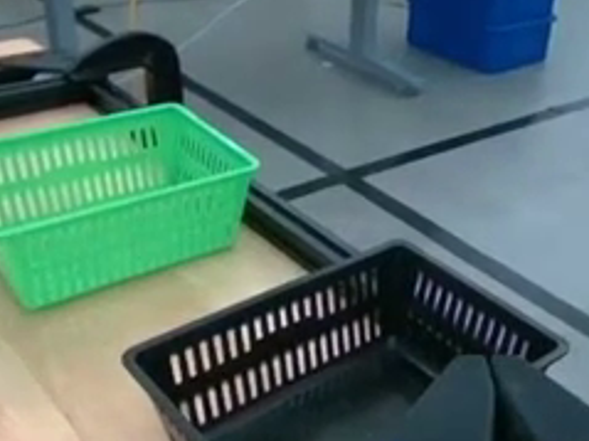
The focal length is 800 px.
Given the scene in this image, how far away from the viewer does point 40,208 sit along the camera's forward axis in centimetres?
52.4

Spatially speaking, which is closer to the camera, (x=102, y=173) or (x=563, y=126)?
(x=102, y=173)

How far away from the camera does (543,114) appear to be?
288.4 centimetres

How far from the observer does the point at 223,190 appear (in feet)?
1.541

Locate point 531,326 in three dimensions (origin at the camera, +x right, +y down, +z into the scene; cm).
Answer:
(10.6, 4.7, 34.5)

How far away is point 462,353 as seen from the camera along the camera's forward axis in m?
0.378

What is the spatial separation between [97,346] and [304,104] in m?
2.567

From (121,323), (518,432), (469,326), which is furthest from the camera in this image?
(121,323)

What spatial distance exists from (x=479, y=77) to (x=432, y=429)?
10.720 feet

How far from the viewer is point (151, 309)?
0.451 metres

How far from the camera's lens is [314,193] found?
7.679ft

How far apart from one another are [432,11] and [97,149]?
302.4 cm

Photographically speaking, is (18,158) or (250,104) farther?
(250,104)

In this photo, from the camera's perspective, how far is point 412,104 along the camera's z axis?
116.45 inches

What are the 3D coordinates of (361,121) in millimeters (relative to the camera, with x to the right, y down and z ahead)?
(242, -346, 2816)

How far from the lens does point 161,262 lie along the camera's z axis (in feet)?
1.560

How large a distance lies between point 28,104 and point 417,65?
2.806 metres

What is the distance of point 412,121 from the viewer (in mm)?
2822

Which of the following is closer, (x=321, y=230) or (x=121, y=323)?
(x=121, y=323)

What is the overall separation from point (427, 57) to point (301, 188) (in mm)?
1304

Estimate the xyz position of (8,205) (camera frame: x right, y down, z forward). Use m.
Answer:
(-0.170, -0.008, 0.511)

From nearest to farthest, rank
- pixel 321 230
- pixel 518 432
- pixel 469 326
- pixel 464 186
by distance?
1. pixel 518 432
2. pixel 469 326
3. pixel 321 230
4. pixel 464 186

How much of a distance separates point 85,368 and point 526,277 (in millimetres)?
1706
